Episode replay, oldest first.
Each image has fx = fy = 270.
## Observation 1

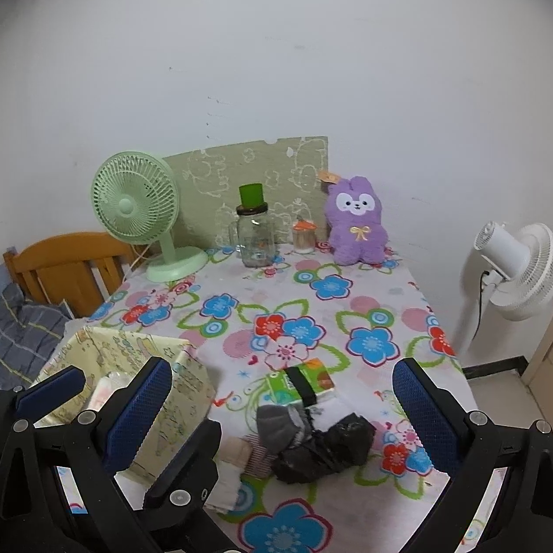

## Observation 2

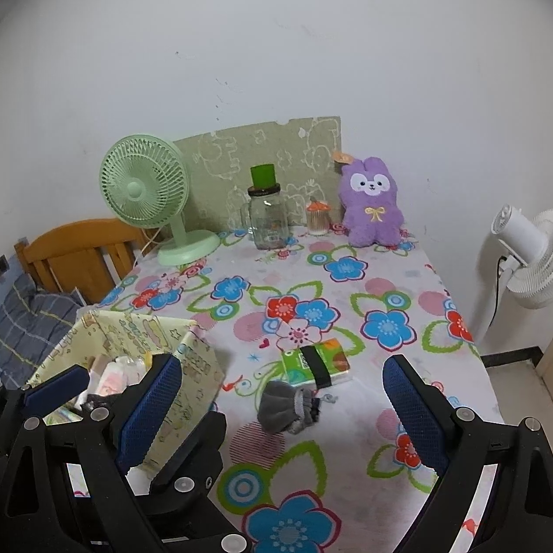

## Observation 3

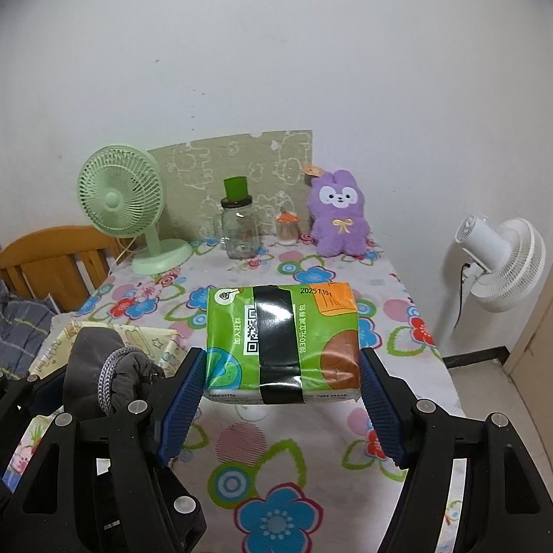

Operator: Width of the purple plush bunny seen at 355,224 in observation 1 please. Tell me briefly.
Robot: It measures about 124 millimetres.
